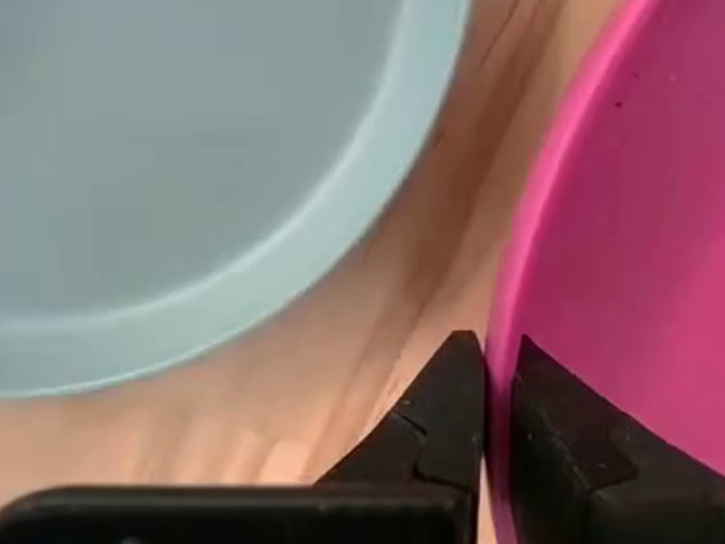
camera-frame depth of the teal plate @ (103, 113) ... 5.5 inches
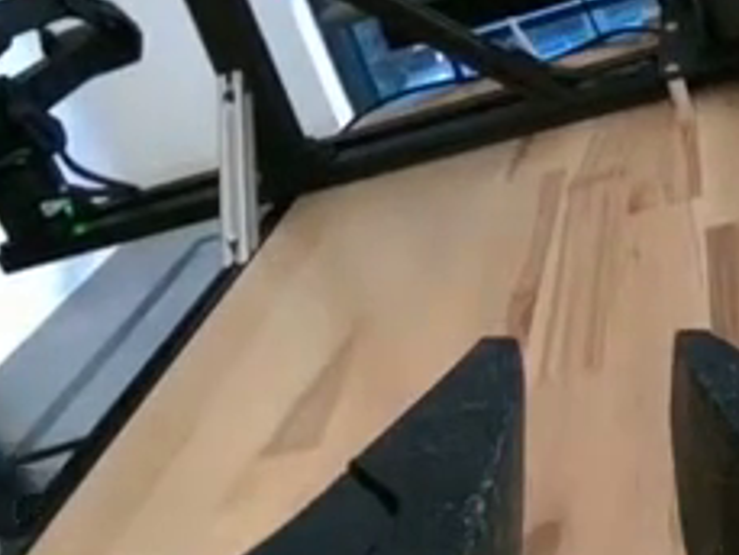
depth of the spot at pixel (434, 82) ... 33.3 inches
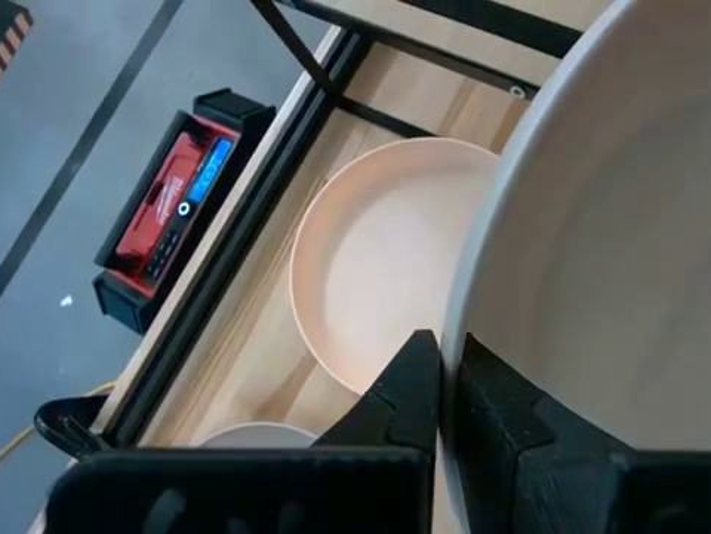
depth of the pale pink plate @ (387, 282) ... 13.7 inches
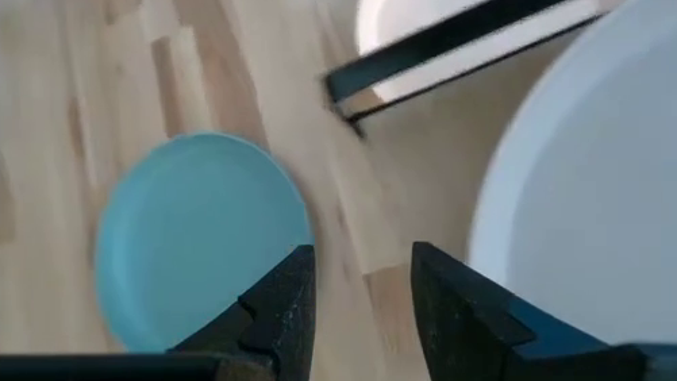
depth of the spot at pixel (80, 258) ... 14.9 inches
